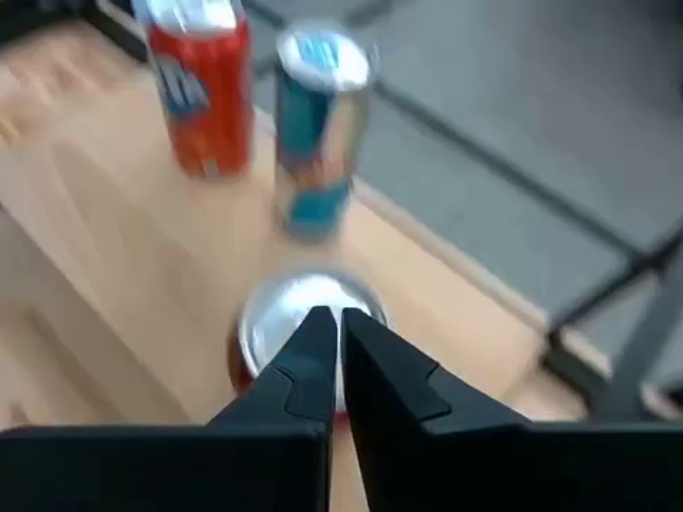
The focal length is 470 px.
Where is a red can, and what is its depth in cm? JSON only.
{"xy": [198, 27], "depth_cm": 26.7}
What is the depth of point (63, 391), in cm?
31.3
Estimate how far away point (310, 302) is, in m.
0.173
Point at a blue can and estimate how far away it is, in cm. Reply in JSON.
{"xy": [327, 66], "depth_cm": 23.2}
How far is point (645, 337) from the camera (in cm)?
15.8
